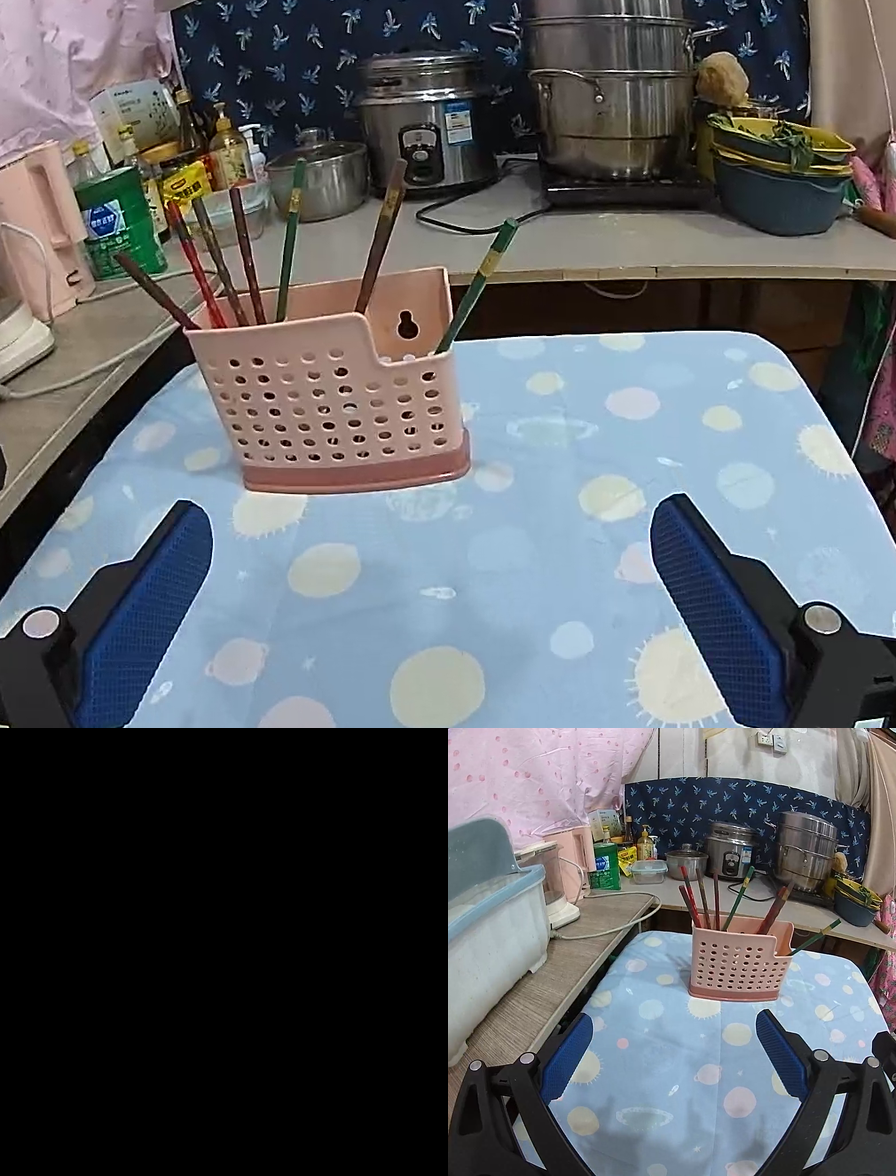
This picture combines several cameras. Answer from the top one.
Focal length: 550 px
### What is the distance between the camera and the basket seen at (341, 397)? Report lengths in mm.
About 375 mm

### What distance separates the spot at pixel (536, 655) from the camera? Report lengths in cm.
About 27.9 cm

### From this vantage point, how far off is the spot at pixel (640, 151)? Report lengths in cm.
About 76.9 cm

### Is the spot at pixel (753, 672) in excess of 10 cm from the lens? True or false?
False

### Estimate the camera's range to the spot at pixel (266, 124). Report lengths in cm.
About 120.8 cm

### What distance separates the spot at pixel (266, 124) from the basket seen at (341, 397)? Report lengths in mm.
About 1096 mm

